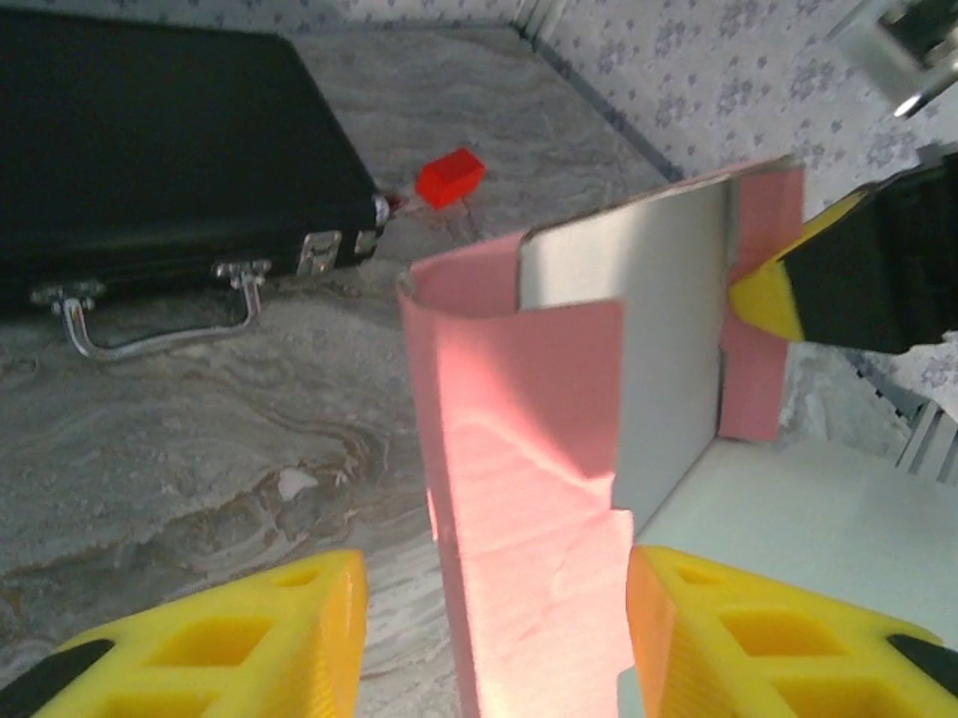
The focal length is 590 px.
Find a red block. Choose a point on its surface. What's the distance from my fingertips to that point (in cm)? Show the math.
Where the fingertips would meet: at (494, 580), depth ≈ 9.3 cm
Red block: at (454, 175), depth ≈ 51.8 cm
Ahead = object depth − fingertip depth = 51.8 − 9.3 = 42.5 cm
Right of the fingertips ≈ -3.0 cm
Down from the fingertips ≈ -19.8 cm
Straight-line distance = √(ahead² + right² + down²) = √(42.5² + (-3.0)² + (-19.8)²) = 47.0 cm
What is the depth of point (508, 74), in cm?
72.4
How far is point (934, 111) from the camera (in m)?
0.593
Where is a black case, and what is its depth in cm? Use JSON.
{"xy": [168, 153], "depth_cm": 35.6}
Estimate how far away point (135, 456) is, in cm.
31.5
